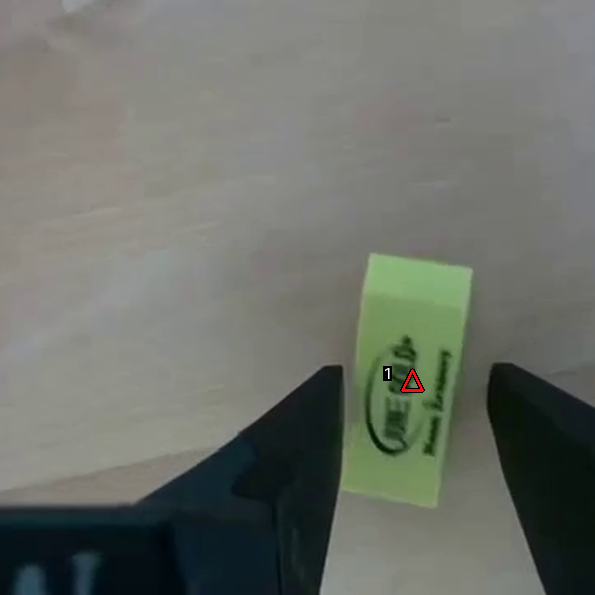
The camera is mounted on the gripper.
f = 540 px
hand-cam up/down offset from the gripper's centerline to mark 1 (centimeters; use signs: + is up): 0.5
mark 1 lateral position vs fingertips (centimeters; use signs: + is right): -0.4
